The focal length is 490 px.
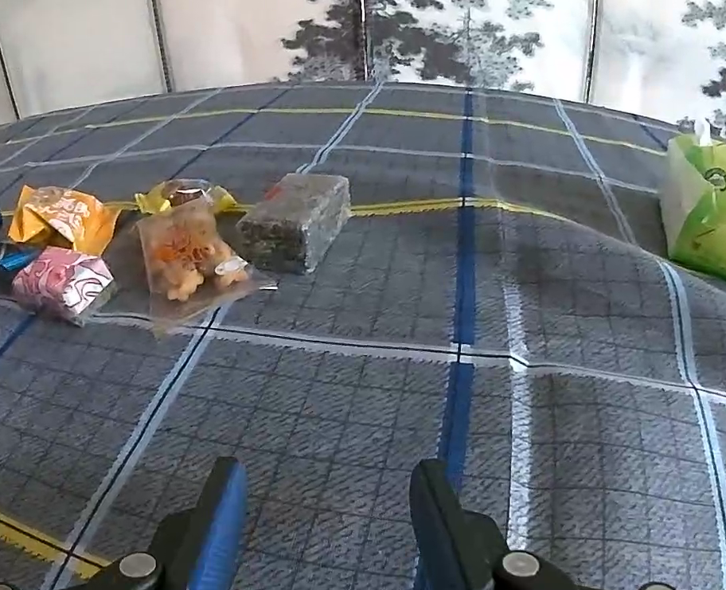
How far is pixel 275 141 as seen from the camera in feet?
1.274

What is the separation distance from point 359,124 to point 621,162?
0.759 ft

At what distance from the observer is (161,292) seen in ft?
0.701

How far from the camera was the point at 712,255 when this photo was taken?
22.3 centimetres

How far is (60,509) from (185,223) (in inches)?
6.02

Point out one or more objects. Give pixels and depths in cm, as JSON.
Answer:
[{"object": "snacks", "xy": [186, 244], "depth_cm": 22.2}]

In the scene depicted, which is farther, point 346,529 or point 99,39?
point 99,39

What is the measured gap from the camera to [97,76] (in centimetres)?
104.2

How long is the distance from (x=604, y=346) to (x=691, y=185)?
0.130 m

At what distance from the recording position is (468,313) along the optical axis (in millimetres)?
205

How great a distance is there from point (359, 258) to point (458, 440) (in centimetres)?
11.5

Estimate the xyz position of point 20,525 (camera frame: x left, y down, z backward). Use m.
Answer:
(0.115, 0.075, -0.121)

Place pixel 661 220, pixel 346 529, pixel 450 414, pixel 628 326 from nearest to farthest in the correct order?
pixel 346 529, pixel 450 414, pixel 628 326, pixel 661 220

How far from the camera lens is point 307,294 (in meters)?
0.219

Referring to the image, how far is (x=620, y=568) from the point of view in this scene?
4.37 inches

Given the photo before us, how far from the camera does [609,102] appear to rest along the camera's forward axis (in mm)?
948

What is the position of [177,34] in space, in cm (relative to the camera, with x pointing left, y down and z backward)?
(41.9, -62.8, -98.3)

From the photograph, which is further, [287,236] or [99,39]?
[99,39]
